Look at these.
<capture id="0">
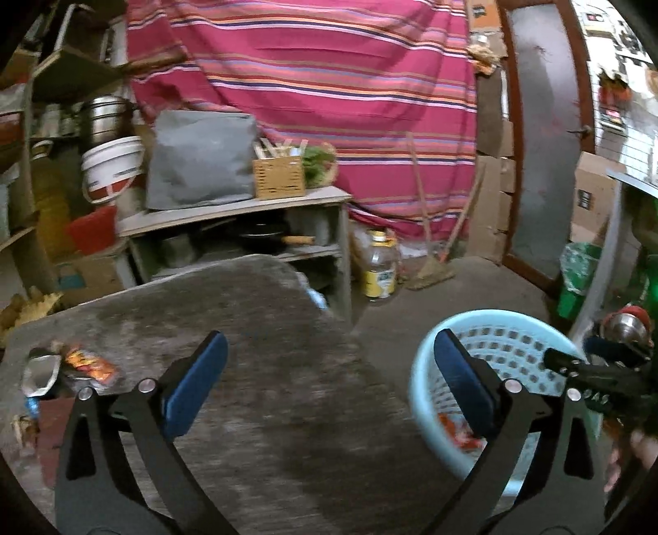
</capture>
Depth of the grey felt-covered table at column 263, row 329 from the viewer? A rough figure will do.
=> 0.30m, roughly.
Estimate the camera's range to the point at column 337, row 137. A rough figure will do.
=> Roughly 1.05m.
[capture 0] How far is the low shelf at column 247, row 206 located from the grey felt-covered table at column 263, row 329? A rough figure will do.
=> Roughly 0.50m in a straight line.
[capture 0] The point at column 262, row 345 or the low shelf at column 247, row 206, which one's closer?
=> The nearer one is the point at column 262, row 345.
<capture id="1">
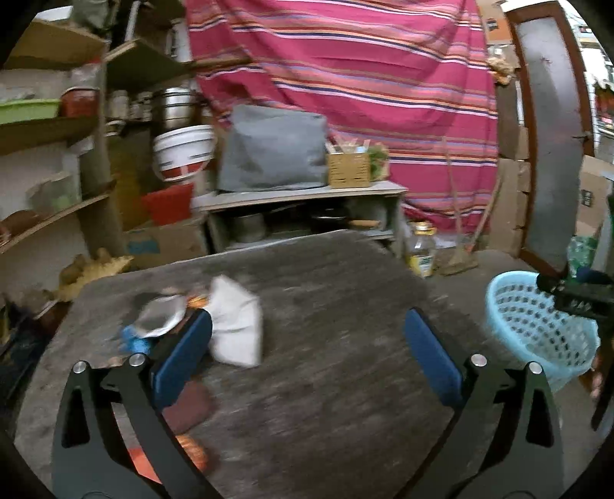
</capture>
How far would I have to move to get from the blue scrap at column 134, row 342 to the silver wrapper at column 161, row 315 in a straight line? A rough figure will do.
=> roughly 0.06m
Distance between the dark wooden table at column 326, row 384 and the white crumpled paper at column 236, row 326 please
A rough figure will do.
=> Straight line: 0.12m.
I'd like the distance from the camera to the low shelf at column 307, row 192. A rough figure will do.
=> About 0.83m from the camera.
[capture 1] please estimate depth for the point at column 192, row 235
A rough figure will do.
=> It's roughly 0.71m from the lens.
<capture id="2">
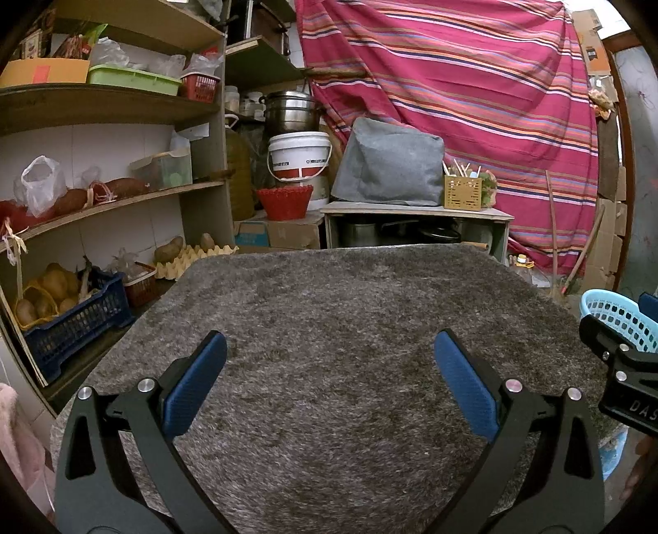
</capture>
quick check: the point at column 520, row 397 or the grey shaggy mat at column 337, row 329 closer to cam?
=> The point at column 520, row 397 is nearer.
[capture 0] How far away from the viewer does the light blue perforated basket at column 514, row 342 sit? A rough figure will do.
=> Approximately 0.28m.
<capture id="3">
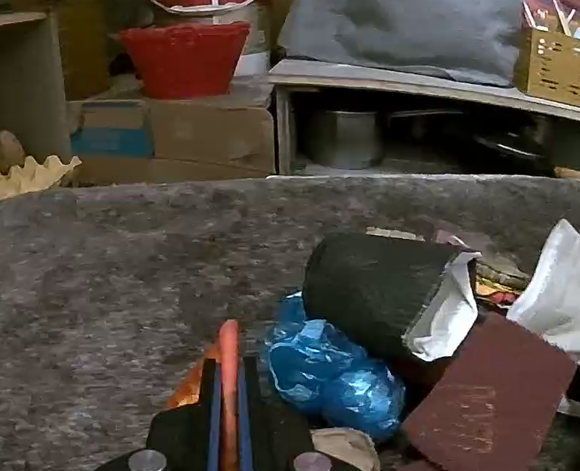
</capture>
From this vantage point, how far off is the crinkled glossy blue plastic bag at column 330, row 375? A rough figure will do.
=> Somewhere near 0.19m.
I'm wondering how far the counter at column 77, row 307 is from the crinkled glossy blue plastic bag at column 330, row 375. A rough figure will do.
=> The distance is about 0.17m.
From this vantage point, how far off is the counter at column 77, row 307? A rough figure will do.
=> Somewhere near 0.27m.
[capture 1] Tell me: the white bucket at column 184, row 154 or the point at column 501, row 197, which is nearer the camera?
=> The white bucket at column 184, row 154 is closer.
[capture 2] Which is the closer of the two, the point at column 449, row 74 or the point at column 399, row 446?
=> Looks like the point at column 399, row 446.
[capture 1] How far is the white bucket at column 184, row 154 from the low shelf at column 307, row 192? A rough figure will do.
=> It's about 0.56m.
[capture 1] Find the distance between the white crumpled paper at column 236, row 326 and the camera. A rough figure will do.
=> I'd estimate 0.25m.
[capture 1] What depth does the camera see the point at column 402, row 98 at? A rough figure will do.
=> Its depth is about 1.02m.
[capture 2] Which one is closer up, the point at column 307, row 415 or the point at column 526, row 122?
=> The point at column 307, row 415 is closer to the camera.
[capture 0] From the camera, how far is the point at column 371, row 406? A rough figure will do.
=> 0.19m.
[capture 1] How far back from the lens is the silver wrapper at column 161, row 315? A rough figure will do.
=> It's about 0.24m away.
